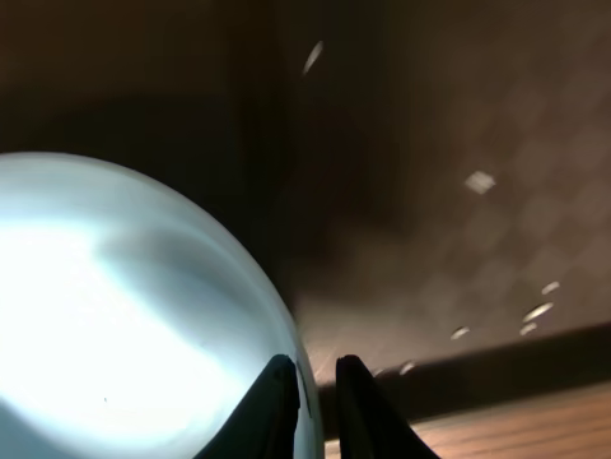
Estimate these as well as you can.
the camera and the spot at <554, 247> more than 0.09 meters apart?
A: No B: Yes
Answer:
B: Yes
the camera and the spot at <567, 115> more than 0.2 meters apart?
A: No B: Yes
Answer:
A: No
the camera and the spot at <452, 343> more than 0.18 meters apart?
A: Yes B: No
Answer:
B: No
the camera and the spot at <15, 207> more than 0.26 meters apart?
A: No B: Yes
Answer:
A: No
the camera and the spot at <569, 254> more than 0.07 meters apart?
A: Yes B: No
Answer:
A: Yes
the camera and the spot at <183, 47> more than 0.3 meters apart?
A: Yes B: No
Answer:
B: No
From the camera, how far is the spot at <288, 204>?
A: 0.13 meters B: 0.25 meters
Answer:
A: 0.13 meters
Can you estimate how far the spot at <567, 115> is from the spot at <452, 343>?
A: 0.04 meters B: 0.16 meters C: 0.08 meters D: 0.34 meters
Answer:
C: 0.08 meters
